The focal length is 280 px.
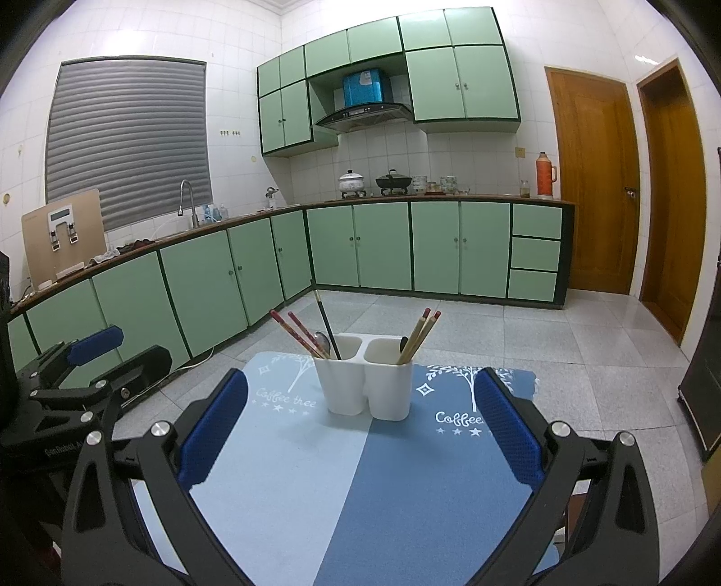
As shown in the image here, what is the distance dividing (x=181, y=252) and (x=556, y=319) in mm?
2406

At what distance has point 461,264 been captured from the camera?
1892 millimetres

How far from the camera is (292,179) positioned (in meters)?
2.833

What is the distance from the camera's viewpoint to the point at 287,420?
0.427 m

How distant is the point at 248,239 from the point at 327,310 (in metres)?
0.791

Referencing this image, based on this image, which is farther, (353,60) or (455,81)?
(353,60)

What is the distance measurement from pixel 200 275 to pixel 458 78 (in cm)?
217.5

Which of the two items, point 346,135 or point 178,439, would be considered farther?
point 346,135

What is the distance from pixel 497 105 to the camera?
1.400 m

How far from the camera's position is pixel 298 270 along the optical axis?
232.0cm

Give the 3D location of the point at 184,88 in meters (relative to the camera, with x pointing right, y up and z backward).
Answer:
(-1.451, 1.692, -1.425)

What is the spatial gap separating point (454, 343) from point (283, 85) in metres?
2.627

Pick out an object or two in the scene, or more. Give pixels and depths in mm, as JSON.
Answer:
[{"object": "metal spoon", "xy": [322, 341], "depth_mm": 435}, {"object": "two-tone blue mat", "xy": [360, 487], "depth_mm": 302}, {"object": "white two-compartment utensil holder", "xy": [367, 383], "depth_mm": 395}]

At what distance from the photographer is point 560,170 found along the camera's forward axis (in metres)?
1.686

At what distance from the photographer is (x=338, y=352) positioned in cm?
43.8

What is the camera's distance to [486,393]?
97mm

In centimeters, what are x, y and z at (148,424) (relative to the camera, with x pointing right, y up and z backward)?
(-106.7, -64.8, -95.8)

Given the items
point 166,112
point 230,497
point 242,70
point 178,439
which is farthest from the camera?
point 242,70
